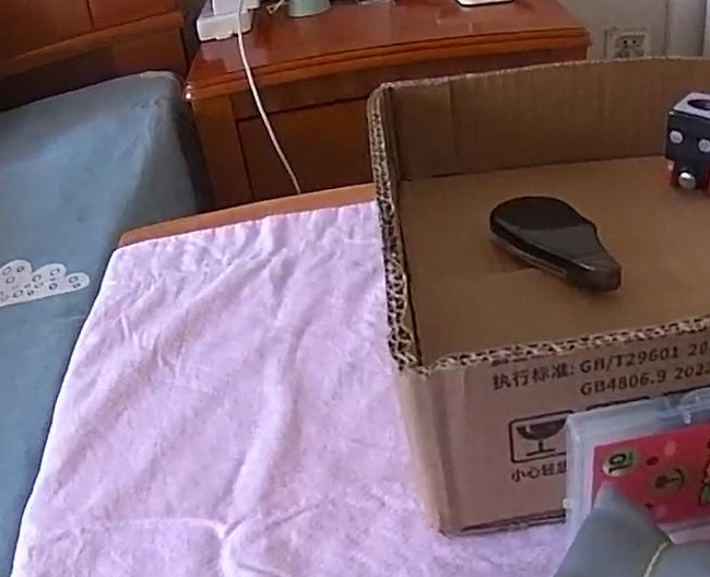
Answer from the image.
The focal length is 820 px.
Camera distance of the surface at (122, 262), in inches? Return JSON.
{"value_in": 18.3}

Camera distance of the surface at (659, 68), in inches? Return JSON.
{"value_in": 16.7}

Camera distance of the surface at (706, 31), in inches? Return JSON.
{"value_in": 51.1}

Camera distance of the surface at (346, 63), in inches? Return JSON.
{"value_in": 36.4}

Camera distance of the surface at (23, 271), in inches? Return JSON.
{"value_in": 26.6}

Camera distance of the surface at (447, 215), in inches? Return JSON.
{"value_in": 16.5}

